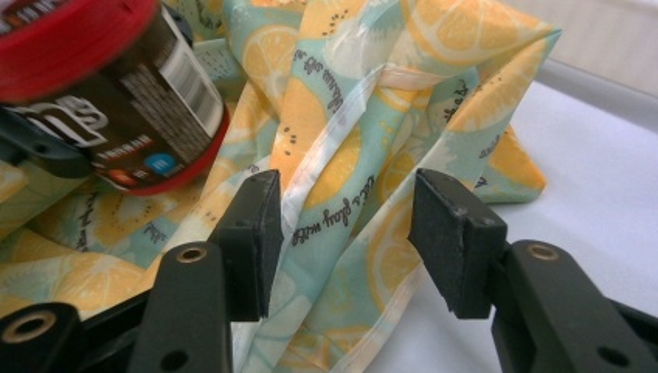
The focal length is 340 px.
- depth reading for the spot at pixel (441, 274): 8.1 centimeters
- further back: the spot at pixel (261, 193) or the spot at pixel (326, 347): The spot at pixel (326, 347)
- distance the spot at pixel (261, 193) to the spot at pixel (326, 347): 6.3 centimeters
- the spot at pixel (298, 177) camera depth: 10.5 centimeters
